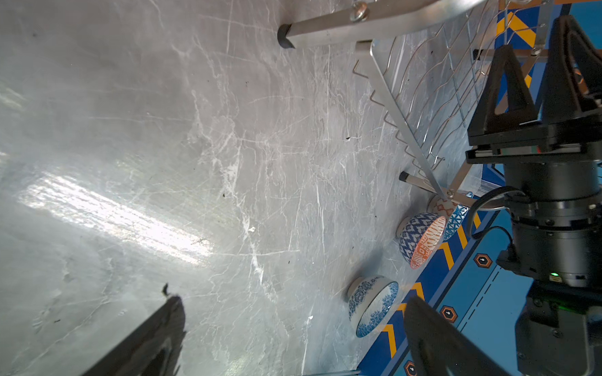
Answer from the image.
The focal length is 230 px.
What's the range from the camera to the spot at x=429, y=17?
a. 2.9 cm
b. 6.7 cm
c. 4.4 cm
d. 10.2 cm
d. 10.2 cm
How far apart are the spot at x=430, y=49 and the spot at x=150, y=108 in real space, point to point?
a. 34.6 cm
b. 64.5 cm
a. 34.6 cm
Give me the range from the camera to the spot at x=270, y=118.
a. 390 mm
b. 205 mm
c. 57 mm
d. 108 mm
b. 205 mm
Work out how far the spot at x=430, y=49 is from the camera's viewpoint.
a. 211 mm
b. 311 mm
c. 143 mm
b. 311 mm
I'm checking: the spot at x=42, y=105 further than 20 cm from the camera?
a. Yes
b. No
b. No
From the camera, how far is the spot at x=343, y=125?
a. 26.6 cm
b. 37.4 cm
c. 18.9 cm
a. 26.6 cm
